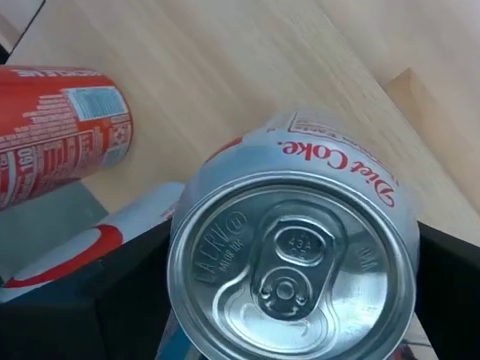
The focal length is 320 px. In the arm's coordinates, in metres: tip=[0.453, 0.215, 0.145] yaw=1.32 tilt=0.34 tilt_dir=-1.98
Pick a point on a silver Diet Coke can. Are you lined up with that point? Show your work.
Silver Diet Coke can: pixel (295, 262)
Going straight down, the gripper lands at: (293, 235)
Error right in the picture ~ 0.007 m
Error up in the picture ~ 0.008 m (measured parallel to the ground, though from here the point appears below the landing spot)
Picture right, in the arm's axes = (cos(yaw), sin(yaw)) = (cos(1.32), sin(1.32)) = (0.248, 0.969)
Picture up, in the arm's axes = (-sin(yaw), cos(yaw)) = (-0.969, 0.248)
Move = error right * picture right + error up * picture up = 0.007 * (0.248, 0.969) + 0.008 * (-0.969, 0.248) = (-0.006, 0.009) m
Goal = tip + move = (0.453, 0.215) + (-0.006, 0.009) = (0.447, 0.224) m
Length of the move = sqrt((-0.006)**2 + 0.009**2) = 0.011 m
Lined up (within 0.02 m)? 0.011 < 0.02, so yes
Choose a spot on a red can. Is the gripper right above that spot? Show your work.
Red can: pixel (34, 120)
Going straight down, the gripper lands at: (293, 235)
Error right in the picture ~ -0.118 m
Error up in the picture ~ 0.033 m
Picture right, in the arm's axes = (cos(yaw), sin(yaw)) = (cos(1.32), sin(1.32)) = (0.248, 0.969)
Picture up, in the arm's axes = (-sin(yaw), cos(yaw)) = (-0.969, 0.248)
Move = error right * picture right + error up * picture up = -0.118 * (0.248, 0.969) + 0.033 * (-0.969, 0.248) = (-0.061, -0.106) m
Goal = tip + move = (0.453, 0.215) + (-0.061, -0.106) = (0.392, 0.109) m
Length of the move = sqrt((-0.061)**2 + (-0.106)**2) = 0.122 m
Lined up (within 0.02 m)? 0.122 >= 0.02, so no
